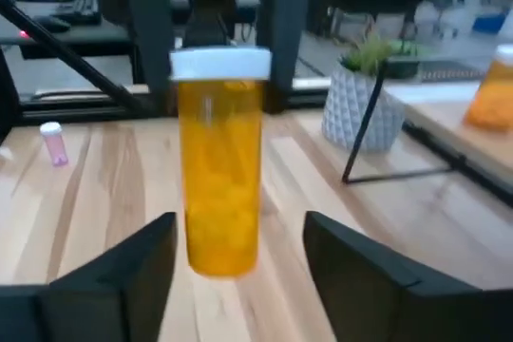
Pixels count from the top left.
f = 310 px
1. Suppose the white cap @ x=229, y=62 is dragged straight away from the small orange medicine bottle @ x=488, y=115. Which way does it move in the camera's view, left or right?
a) left
b) right
a)
2. From the wrist camera's view, which side of the small orange medicine bottle @ x=488, y=115 faces away from the gripper: right or left?
a) right
b) left
a)
3. Which wording, closer to or farther from, turns 'the small orange medicine bottle @ x=488, y=115 is ___ the lens than the white cap @ x=229, y=62' into an incorrect statement?
a) farther from
b) closer to
b)
